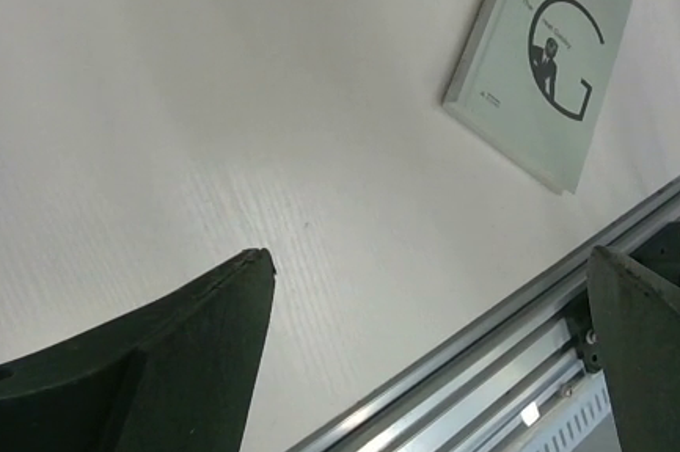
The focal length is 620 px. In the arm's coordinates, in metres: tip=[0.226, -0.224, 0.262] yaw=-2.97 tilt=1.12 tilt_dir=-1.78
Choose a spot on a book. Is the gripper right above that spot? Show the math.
Book: pixel (533, 74)
Going straight down, the gripper lands at: (165, 261)
Gap right in the image ~ 0.283 m
Gap up in the image ~ 0.155 m
Image right, in the arm's axes = (cos(yaw), sin(yaw)) = (cos(-2.97), sin(-2.97)) = (-0.985, -0.171)
Image up, in the arm's axes = (-sin(yaw), cos(yaw)) = (0.171, -0.985)
Move = gap right * image right + gap up * image up = 0.283 * (-0.985, -0.171) + 0.155 * (0.171, -0.985) = (-0.252, -0.201) m
Target = tip + move = (0.226, -0.224) + (-0.252, -0.201) = (-0.026, -0.425) m
Length of the move = sqrt((-0.252)**2 + (-0.201)**2) = 0.322 m
Lined up (within 0.02 m)? 0.322 >= 0.02, so no
